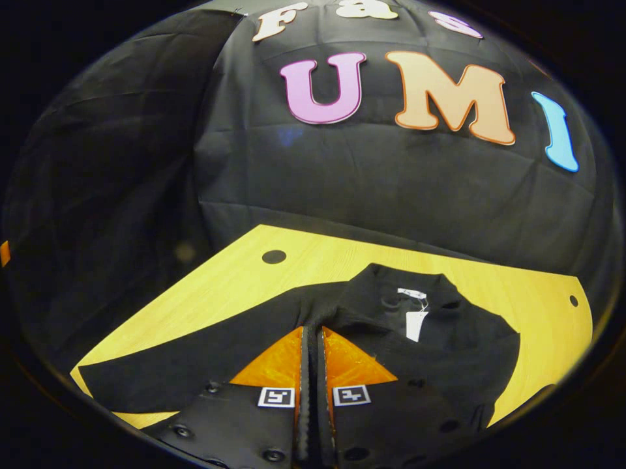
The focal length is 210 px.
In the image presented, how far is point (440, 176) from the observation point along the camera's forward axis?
1.626 feet

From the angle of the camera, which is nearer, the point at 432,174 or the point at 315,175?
the point at 432,174

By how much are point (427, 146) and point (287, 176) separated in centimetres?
45.8

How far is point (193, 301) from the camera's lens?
32.0 centimetres

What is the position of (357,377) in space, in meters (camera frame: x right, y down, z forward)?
(0.021, 0.071, 0.074)

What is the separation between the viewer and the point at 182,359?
0.644 ft

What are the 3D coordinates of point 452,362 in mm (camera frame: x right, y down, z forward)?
(179, 175, 179)

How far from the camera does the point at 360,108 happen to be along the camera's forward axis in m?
0.51

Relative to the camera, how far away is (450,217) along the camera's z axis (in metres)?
0.52

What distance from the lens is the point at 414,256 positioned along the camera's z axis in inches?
18.18

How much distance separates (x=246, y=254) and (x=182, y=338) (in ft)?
0.92

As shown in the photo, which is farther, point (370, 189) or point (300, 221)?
point (300, 221)

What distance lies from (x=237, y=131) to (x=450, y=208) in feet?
2.62

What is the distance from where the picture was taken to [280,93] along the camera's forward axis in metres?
0.58

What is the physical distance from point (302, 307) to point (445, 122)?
2.006 feet

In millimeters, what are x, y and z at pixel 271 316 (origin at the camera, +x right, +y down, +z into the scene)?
(-61, 135, 291)

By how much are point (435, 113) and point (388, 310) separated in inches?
22.26

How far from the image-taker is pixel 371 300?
1.032 feet

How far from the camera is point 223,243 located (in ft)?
3.25

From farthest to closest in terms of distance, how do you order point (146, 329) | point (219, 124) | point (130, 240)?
point (219, 124)
point (130, 240)
point (146, 329)

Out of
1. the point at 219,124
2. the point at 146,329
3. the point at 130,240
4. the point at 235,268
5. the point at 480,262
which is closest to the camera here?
the point at 146,329

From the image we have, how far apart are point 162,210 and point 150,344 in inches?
26.67
